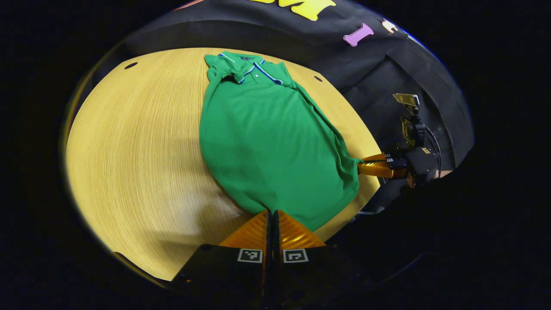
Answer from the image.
### I'm checking: the point at (270, 186) further than 0.08 m from the camera? (Y/N)
Y

### How far would I have to move to get from the collar near (249, 69) to the point at (313, 190) in a straight line? Tell me briefly.
The distance separating the collar near (249, 69) and the point at (313, 190) is roughly 0.353 m.

### Distance of the point at (265, 168) from the lens? Tell me briefly.
The z-distance from the camera to the point at (265, 168) is 0.182 m.

### How far off is the point at (354, 84) from whoever took this picture? Tell me briefly.
Measured from the camera, the point at (354, 84) is 0.792 m away.

### Need to know if the collar near (249, 69) is further from the camera than the point at (357, 121). (Y/N)
N

### At what distance from the camera does the point at (272, 119) appear? Tell me briefly.
From where the picture was taken, the point at (272, 119) is about 0.235 m away.

